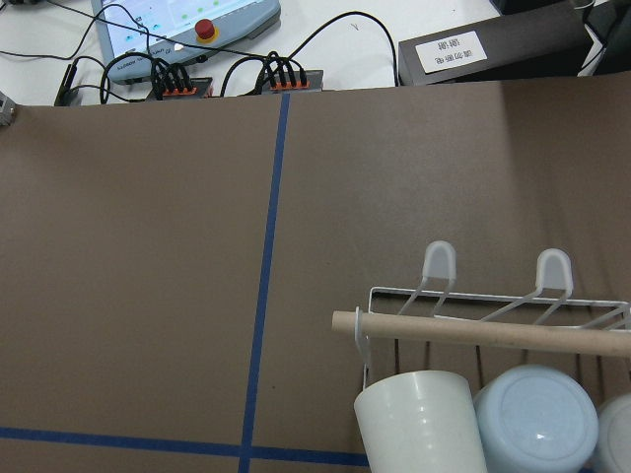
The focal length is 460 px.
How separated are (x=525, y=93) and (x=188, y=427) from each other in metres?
0.493

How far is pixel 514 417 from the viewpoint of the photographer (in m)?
0.247

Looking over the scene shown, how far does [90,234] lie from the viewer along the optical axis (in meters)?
0.525

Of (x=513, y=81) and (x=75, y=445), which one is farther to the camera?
(x=513, y=81)

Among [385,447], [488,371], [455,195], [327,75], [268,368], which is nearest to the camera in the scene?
[385,447]

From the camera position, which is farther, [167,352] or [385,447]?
[167,352]

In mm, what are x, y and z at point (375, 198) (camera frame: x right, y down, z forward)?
(62, -39, 486)

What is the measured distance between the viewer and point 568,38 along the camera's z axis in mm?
563

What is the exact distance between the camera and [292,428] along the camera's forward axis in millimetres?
413

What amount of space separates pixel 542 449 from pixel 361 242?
0.868ft

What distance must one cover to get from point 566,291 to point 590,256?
0.190 metres

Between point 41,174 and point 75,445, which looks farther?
point 41,174

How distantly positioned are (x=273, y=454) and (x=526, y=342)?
25.9cm

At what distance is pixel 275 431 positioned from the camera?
0.414m

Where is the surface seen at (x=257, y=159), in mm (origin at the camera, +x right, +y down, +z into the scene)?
(-68, -88, 528)

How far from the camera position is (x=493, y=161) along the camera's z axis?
0.481m

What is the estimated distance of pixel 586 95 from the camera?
49.2 centimetres

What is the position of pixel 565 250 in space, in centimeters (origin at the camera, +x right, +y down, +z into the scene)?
(23.7, 1.5, 43.5)

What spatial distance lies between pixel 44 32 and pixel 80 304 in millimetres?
611

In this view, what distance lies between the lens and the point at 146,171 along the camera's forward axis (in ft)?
1.790

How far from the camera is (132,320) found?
47.7 centimetres

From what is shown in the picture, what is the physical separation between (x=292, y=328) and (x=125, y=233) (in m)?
0.226

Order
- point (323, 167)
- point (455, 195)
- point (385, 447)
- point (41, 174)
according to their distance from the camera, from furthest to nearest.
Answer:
point (41, 174) > point (323, 167) > point (455, 195) > point (385, 447)
